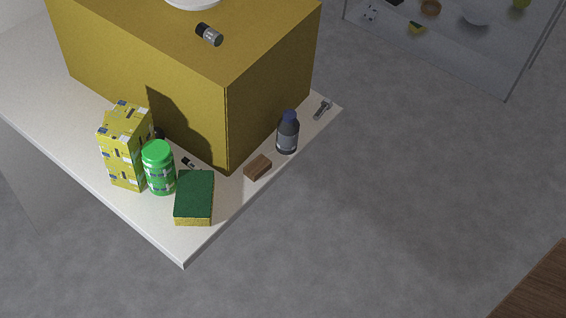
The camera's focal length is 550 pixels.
**Find the distance between the sponge at pixel (194, 198) and pixel (271, 103). Reply in plain English.**
Straight-line distance, the sponge at pixel (194, 198) to pixel (271, 103): 0.260 m.

**Please tell me the depth of the sponge at pixel (194, 198) as seen from the camera. Reply in plain English.**
The z-distance from the camera to the sponge at pixel (194, 198) is 1.104 m.

**Need the closer of the battery at pixel (209, 34) and the bottle at pixel (287, 132) to the camera. Reply in plain English.**
Comparing the battery at pixel (209, 34) with the bottle at pixel (287, 132), the nearer to the camera is the battery.

